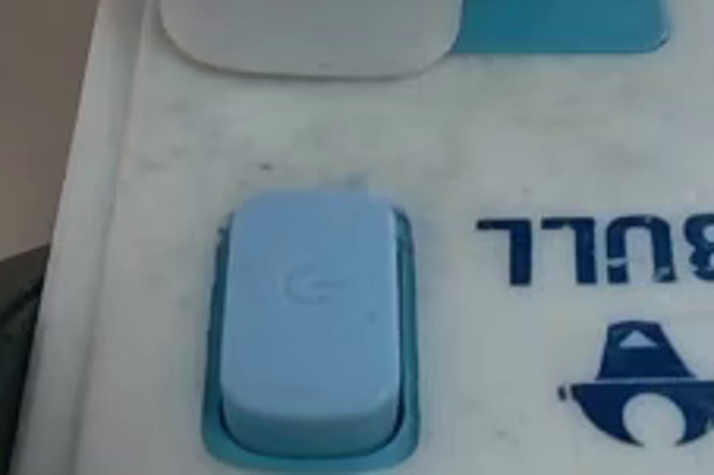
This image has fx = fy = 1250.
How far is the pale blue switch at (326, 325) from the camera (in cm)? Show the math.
True size ≈ 1.2 cm
Edges: (218, 325), (407, 325)
Size in the image = 407 - 218 = 189 px
Distance = focal length * true size / size in the image = 1250 * 1.2 / 189 = 7.9 cm
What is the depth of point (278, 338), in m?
0.08
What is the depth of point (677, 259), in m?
0.09
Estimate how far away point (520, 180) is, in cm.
9.0
